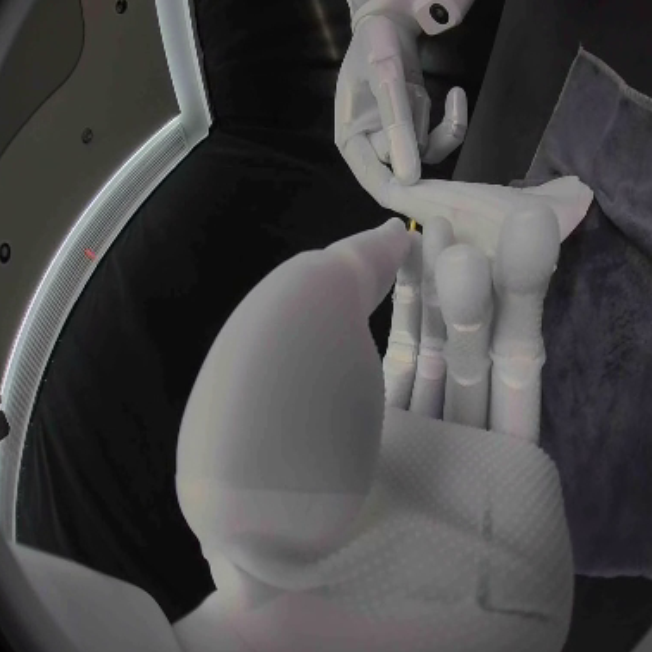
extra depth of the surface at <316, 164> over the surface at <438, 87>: 40.8 centimetres
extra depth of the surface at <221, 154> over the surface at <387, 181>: 102.1 centimetres
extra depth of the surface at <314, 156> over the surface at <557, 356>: 93.9 centimetres
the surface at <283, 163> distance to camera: 107.1 centimetres
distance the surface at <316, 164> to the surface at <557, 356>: 114.5 centimetres
